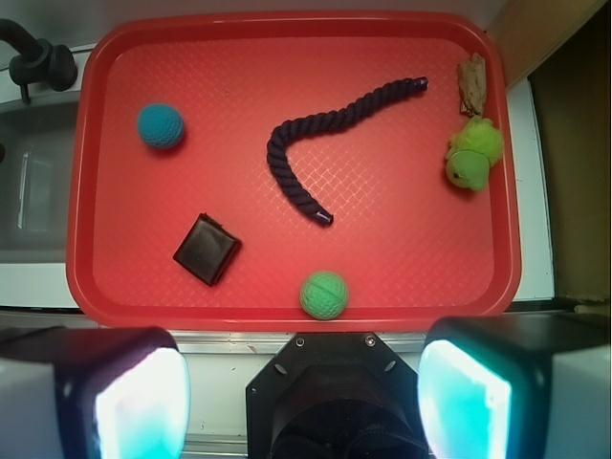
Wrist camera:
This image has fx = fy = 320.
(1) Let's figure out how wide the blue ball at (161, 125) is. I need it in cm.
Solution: 3.9
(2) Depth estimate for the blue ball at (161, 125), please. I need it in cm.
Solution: 27.0
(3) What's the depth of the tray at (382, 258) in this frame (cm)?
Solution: 28.2
